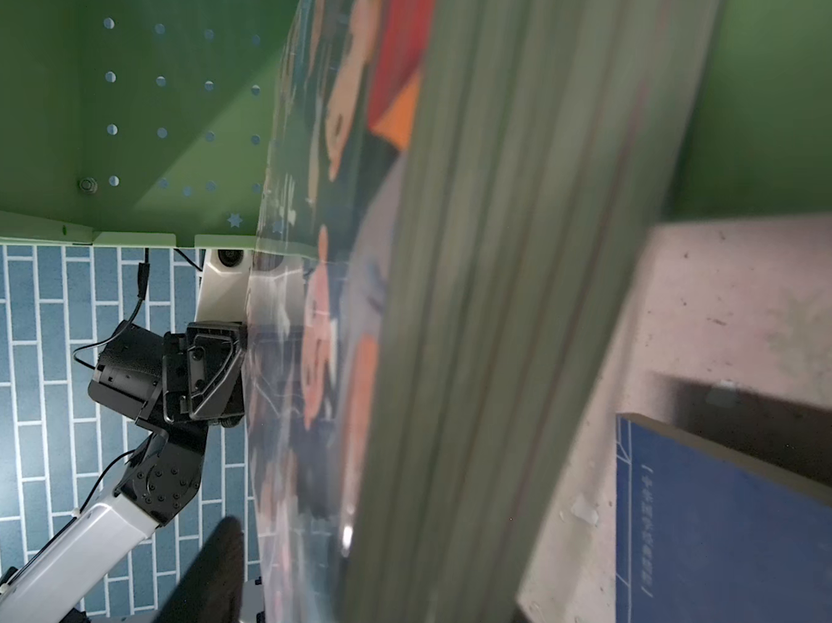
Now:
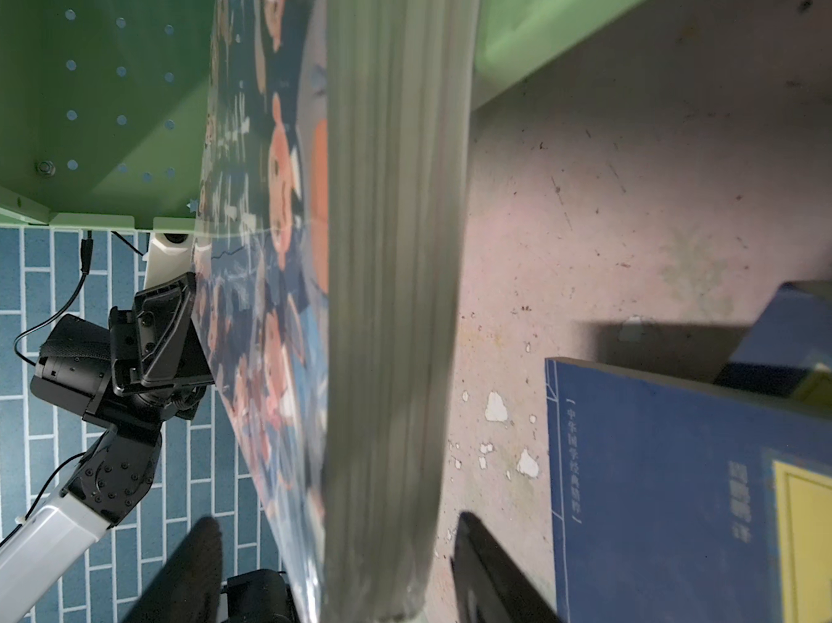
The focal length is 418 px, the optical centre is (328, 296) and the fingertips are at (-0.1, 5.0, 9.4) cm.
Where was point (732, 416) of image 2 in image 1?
out of view
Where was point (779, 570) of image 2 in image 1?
out of view
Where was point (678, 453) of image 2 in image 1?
[784, 560]
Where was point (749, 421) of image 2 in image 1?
out of view
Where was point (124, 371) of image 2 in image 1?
[175, 400]
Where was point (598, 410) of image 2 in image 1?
[683, 486]
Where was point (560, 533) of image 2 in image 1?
[625, 599]
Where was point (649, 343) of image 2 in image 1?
[744, 414]
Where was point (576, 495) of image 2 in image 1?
[648, 566]
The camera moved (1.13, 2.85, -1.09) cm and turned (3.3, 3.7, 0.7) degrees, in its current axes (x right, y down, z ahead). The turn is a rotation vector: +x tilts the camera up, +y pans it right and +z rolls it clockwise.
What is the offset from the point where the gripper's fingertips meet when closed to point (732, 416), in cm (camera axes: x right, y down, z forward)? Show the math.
Match in image 1: out of view, so can't triangulate
Depth ≈ 11.6 cm
Right of the camera ≈ 11.2 cm
Down from the camera ≈ 3.1 cm
From the fingertips = (right, down, depth) − fingertips = (11.2, 3.1, 11.6) − (-0.1, 5.0, 9.4) = (11.3, -1.9, 2.2) cm
Is that point where the fingertips would close? no
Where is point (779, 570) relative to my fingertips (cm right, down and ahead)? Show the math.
Match in image 1: out of view, so can't triangulate
Depth ≈ 10.7 cm
Right of the camera ≈ 11.6 cm
Down from the camera ≈ 6.6 cm
From the fingertips = (right, down, depth) − fingertips = (11.6, 6.6, 10.7) − (-0.1, 5.0, 9.4) = (11.7, 1.6, 1.3) cm
Is that point where the fingertips would close? no
